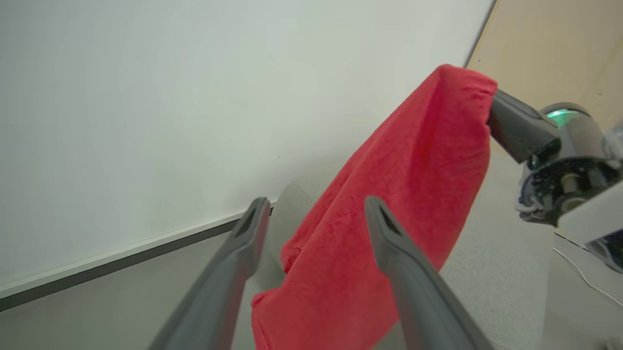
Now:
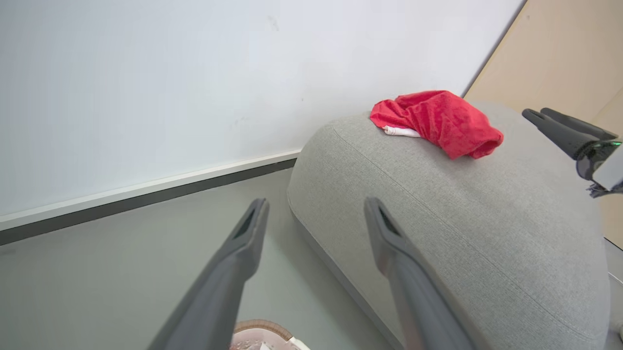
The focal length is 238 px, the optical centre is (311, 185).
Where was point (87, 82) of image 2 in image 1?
[92, 166]
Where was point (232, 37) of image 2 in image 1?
[211, 119]
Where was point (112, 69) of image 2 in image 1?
[113, 154]
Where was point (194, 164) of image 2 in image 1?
[183, 221]
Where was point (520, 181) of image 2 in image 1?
hidden
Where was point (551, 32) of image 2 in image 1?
[495, 74]
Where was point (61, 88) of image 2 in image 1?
[71, 173]
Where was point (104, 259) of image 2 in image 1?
[101, 315]
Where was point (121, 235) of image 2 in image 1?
[117, 291]
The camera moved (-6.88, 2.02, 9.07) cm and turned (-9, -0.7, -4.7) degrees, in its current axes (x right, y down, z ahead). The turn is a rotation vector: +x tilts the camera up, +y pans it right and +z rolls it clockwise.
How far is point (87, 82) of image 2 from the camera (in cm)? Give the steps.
In image 1: (92, 166)
Lens distortion: too large to triangulate
Estimated depth ≈ 37.2 cm
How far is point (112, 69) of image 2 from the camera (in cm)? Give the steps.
In image 1: (113, 154)
Lens distortion: too large to triangulate
Estimated depth ≈ 38.3 cm
